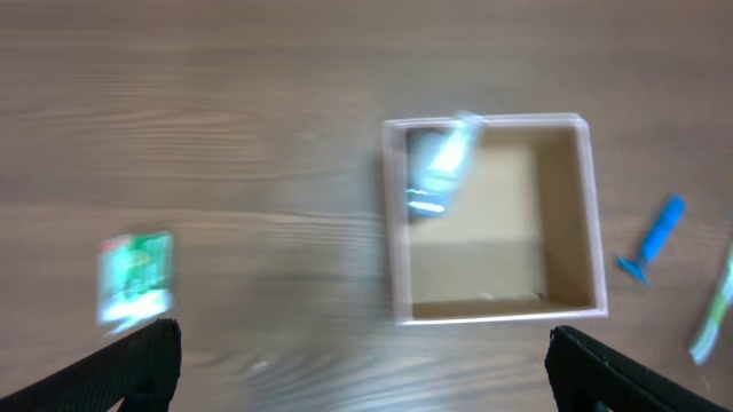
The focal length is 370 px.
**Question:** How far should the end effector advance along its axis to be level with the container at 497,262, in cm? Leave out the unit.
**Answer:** 28.9

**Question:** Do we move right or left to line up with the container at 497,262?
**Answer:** right

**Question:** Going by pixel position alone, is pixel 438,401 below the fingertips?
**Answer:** yes

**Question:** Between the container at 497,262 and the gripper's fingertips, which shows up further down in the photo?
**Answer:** the gripper's fingertips

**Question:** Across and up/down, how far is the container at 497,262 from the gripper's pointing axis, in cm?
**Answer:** right: 15.1, down: 17.6

